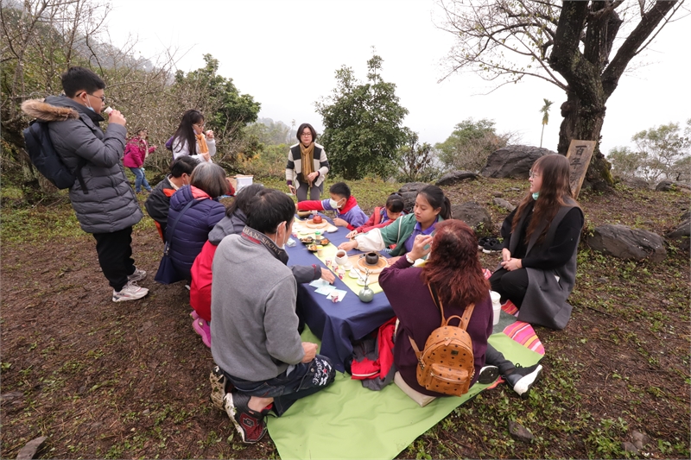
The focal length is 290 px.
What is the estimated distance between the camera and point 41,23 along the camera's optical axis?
5.69 meters

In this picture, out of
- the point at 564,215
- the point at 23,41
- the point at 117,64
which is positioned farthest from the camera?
the point at 117,64

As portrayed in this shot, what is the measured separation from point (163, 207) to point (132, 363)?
5.51ft

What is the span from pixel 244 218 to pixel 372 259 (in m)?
1.24

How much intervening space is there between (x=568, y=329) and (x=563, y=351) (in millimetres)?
453

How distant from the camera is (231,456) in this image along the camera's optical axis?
2.11m

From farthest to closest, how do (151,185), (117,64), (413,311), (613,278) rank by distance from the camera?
(151,185) → (117,64) → (613,278) → (413,311)

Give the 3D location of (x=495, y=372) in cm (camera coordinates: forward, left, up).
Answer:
(249, -127, -120)

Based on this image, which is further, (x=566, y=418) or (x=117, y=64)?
(x=117, y=64)

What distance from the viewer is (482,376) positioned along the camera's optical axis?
249 centimetres

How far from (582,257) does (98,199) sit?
6736 millimetres

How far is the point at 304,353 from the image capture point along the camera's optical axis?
6.73 ft

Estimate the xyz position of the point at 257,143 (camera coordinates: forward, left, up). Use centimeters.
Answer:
(1492, 444, 438)

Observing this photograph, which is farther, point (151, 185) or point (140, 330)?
point (151, 185)

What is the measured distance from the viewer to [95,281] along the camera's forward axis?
4258mm

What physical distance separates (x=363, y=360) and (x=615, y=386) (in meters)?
2.28

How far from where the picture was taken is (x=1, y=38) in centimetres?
532

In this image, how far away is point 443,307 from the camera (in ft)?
6.43

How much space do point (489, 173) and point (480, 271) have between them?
10334 millimetres

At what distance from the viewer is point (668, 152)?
20969 millimetres

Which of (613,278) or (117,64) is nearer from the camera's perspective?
(613,278)

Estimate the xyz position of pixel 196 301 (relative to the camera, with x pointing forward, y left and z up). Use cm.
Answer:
(264, 133, -64)

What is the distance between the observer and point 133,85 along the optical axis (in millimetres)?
7512
